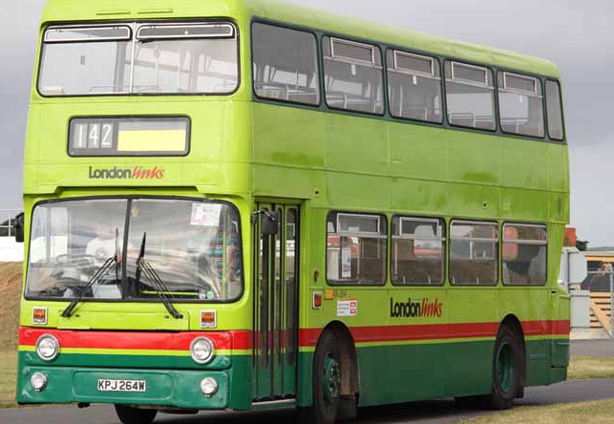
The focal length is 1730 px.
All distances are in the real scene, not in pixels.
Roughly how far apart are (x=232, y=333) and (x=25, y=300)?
2.44 m

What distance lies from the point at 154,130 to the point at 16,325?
1471 inches

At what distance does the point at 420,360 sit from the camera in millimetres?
22389

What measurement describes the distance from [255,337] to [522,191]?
742 centimetres

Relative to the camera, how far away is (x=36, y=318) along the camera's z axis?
61.7 ft

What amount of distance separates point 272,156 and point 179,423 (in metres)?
4.21

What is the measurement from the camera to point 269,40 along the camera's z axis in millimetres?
19120

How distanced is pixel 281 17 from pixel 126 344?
13.4ft

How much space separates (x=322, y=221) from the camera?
20143mm

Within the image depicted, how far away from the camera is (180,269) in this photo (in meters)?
18.4

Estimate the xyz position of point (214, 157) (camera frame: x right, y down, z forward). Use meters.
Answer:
(-0.99, -0.58, 18.43)

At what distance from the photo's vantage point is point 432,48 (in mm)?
22979

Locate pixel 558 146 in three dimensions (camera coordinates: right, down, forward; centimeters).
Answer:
(375, -98, 2593)

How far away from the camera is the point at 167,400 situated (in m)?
18.2

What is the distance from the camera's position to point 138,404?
60.5 ft

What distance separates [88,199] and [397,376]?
203 inches

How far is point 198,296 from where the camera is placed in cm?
1831

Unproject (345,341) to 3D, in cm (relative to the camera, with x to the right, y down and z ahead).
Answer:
(46, 155, 2077)

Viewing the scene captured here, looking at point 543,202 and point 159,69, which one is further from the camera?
point 543,202

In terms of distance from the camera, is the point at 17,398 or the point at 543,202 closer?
the point at 17,398

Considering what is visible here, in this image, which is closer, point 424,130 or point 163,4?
point 163,4
